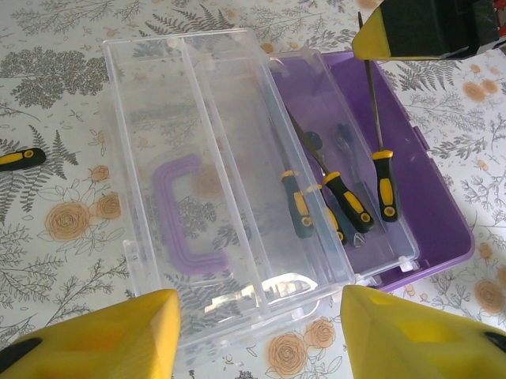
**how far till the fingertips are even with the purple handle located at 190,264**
To be level with the purple handle located at 190,264, the gripper must still advance 17.7 cm.

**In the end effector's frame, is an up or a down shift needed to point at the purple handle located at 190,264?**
To aim directly at the purple handle located at 190,264, the end effector must shift, in its own frame, down.

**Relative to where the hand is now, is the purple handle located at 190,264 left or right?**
To line up with the purple handle located at 190,264, the gripper must shift left.

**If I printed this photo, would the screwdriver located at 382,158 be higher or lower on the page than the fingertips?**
The screwdriver located at 382,158 is higher in the photo.

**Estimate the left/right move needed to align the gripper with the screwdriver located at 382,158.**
Compared with the fingertips, the screwdriver located at 382,158 sits off to the side by 10.2 cm right.

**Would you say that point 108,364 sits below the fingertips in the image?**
Yes.

